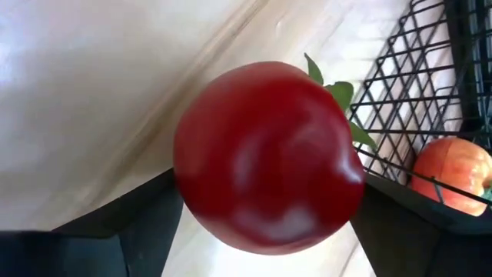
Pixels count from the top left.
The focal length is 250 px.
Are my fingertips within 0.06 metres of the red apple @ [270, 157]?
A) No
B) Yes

B

